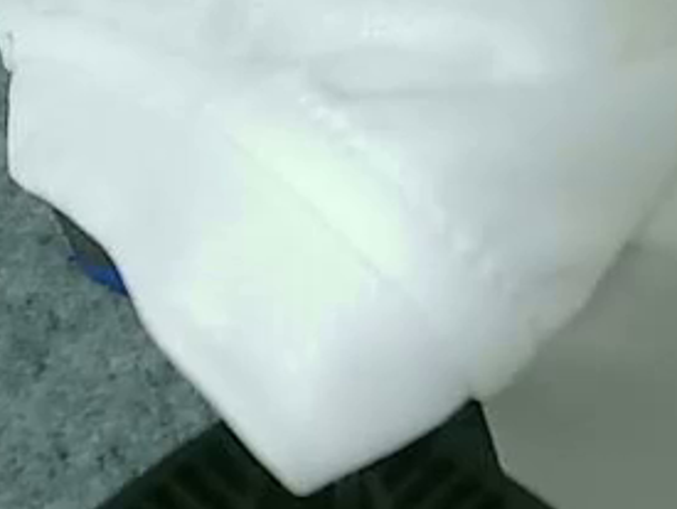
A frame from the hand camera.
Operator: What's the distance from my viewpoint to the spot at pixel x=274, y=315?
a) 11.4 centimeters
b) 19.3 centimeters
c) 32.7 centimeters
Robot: a)
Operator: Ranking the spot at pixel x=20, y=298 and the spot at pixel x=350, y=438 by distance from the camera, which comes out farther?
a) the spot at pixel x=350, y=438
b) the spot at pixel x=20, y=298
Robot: b)
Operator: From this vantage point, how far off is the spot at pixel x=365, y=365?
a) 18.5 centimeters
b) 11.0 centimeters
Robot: b)
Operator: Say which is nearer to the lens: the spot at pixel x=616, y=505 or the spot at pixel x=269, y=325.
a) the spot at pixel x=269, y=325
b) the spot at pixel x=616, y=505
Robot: a)
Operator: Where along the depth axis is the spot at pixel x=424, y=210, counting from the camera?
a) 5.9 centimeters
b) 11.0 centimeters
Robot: b)
